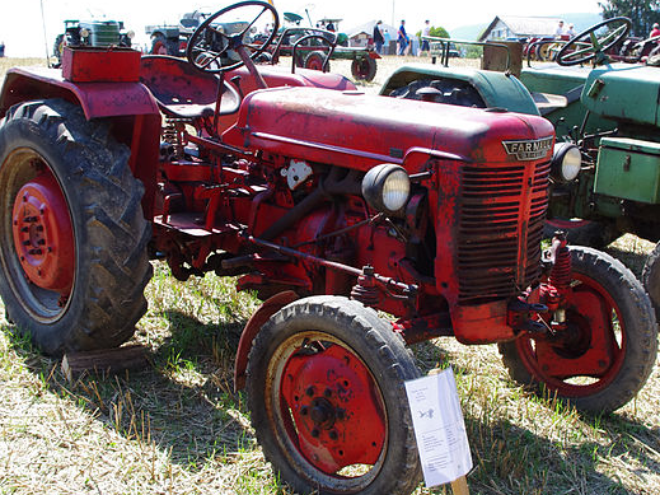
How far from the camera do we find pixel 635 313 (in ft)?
10.9

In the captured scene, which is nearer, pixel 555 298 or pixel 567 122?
pixel 555 298

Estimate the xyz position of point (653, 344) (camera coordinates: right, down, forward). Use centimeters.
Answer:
(135, 40, 331)

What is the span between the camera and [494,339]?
306cm

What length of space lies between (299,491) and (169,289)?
239cm

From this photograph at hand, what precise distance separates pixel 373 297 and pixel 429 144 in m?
0.61

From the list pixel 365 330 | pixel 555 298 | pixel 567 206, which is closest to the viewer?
pixel 365 330

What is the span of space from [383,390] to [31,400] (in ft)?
5.84

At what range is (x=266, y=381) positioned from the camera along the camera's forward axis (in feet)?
9.60

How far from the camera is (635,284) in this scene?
3359 millimetres

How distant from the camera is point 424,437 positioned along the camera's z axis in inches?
94.6

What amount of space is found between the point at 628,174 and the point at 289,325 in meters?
3.21

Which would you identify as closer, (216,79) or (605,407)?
(605,407)

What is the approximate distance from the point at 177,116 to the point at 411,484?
2.41 metres

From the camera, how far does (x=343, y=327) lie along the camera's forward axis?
8.58 ft

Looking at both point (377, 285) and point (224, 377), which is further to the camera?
point (224, 377)

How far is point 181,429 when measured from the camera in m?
3.34

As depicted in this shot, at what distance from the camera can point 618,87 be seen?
546cm

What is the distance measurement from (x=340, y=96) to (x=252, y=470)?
1.63 metres

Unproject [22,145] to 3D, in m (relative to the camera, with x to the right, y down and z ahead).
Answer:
(-1.47, -0.49, 3.83)

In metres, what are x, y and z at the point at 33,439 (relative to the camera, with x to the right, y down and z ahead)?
(-1.18, 0.77, 3.19)

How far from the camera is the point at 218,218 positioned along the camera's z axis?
3.94 m

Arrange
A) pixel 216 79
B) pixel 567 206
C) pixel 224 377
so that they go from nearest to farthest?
pixel 224 377
pixel 216 79
pixel 567 206
